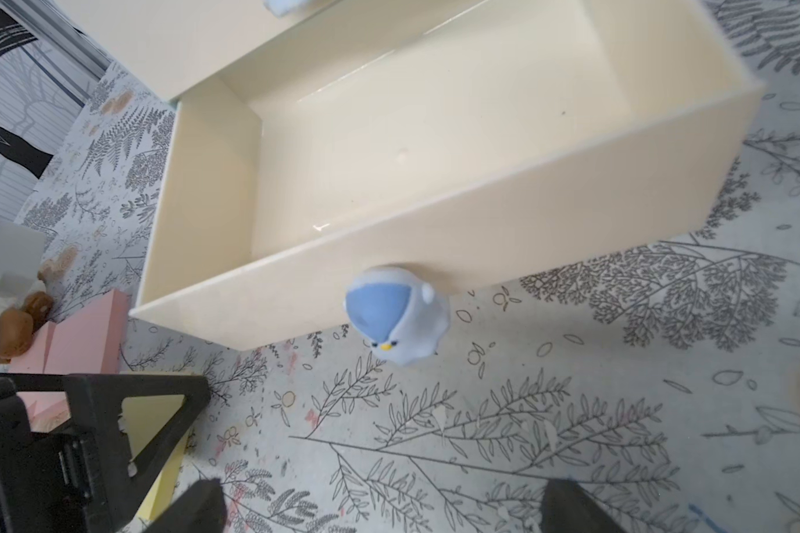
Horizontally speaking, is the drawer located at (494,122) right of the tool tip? Yes
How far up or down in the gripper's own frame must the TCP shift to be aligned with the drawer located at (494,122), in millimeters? 71 up
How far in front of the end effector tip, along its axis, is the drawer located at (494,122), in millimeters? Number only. 99
